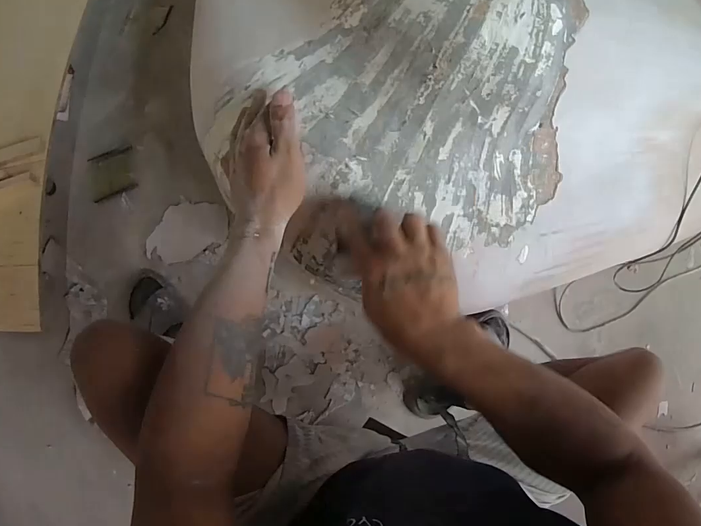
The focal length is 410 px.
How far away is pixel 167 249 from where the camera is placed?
76.7 cm

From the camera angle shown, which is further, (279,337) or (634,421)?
(279,337)

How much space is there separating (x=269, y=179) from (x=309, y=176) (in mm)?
99

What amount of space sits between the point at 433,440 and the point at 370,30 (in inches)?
20.77

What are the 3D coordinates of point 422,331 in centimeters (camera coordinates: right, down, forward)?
(5.9, 5.8, 33.3)

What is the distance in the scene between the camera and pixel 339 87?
0.43m

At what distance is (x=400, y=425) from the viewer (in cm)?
78.3

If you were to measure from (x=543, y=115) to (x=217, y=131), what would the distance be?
1.315 feet

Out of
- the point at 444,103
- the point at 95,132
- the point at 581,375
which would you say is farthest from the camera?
the point at 95,132

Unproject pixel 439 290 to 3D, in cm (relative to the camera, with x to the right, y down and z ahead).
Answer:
(7.7, 2.4, 34.7)

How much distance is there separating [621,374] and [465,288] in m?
0.26

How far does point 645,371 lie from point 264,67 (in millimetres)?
637

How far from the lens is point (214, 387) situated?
287mm

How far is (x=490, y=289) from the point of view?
19.27 inches

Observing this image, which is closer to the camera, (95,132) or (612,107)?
(612,107)

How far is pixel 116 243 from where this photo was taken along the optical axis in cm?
75.6

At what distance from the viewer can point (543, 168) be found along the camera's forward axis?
0.46 m

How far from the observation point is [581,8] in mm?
328

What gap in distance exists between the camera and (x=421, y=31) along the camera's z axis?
0.36 metres

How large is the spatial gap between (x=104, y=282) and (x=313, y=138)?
57.0 centimetres

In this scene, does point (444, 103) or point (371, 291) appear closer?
point (371, 291)

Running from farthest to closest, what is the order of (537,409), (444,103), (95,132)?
(95,132), (444,103), (537,409)

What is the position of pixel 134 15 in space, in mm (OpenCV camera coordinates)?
(-631, -641, 848)
